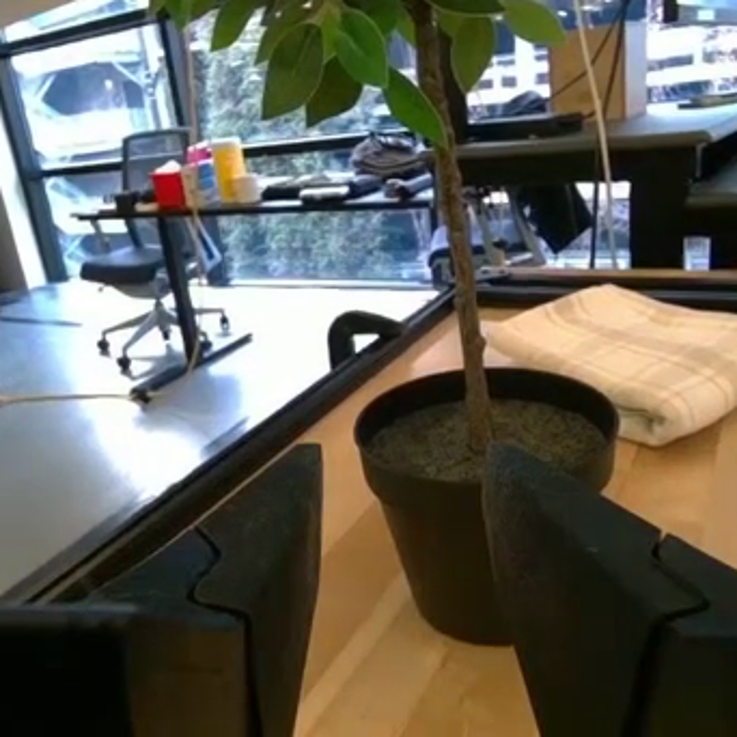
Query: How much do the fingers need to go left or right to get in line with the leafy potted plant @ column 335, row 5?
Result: left: 1.4 cm
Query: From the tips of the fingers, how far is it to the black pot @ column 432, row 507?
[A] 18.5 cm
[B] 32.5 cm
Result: [A]
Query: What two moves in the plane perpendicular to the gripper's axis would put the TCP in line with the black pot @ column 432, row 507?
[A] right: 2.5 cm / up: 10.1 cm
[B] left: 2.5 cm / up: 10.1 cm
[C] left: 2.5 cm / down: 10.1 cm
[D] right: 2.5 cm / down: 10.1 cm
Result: [D]
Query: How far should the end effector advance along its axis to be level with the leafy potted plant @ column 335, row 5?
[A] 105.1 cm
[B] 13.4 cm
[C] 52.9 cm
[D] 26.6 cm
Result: [B]
